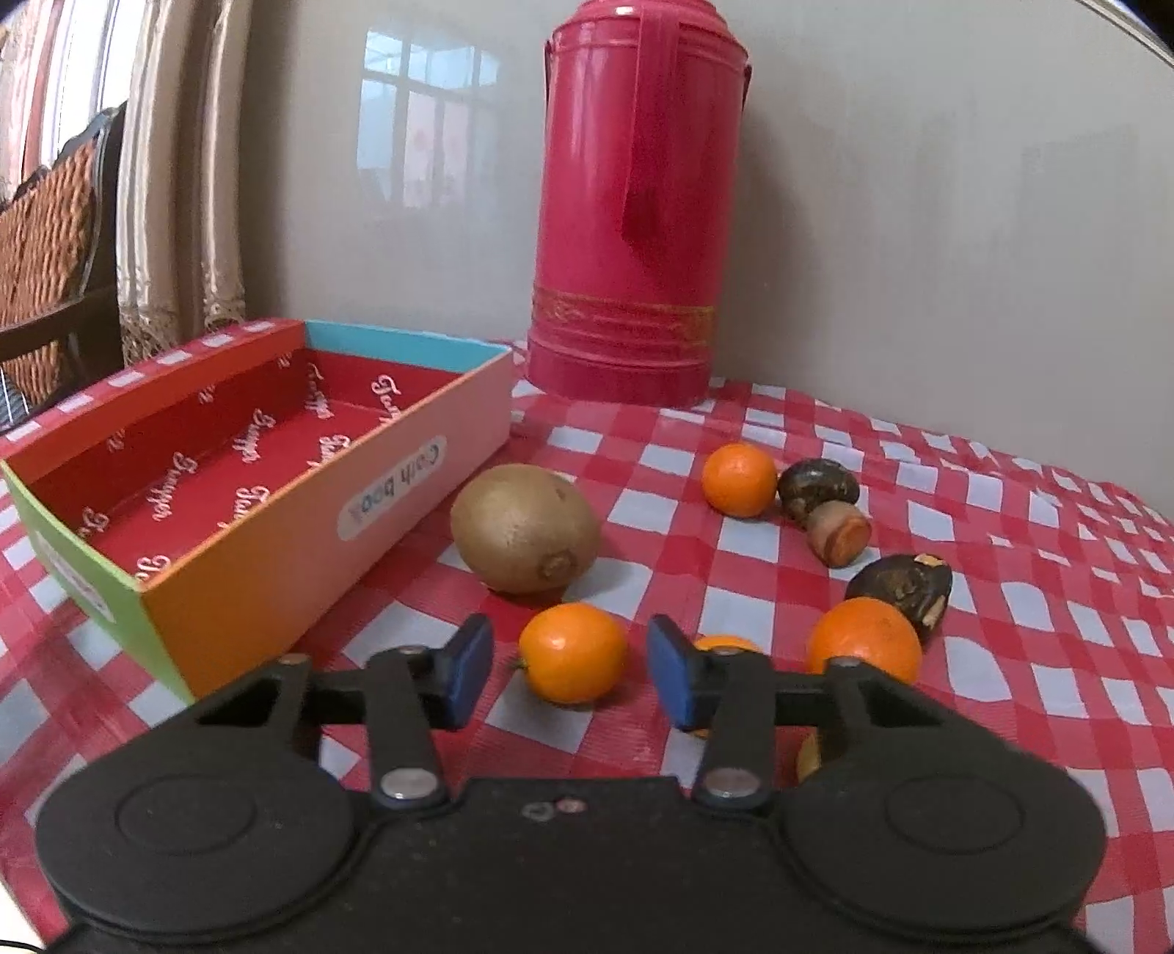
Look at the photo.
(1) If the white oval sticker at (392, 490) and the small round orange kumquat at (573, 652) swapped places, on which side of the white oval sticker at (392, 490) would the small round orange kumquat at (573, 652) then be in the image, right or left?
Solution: left
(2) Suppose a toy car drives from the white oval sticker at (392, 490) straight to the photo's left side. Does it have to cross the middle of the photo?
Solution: no
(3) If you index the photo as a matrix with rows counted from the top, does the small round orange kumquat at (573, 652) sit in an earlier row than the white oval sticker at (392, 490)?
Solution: no
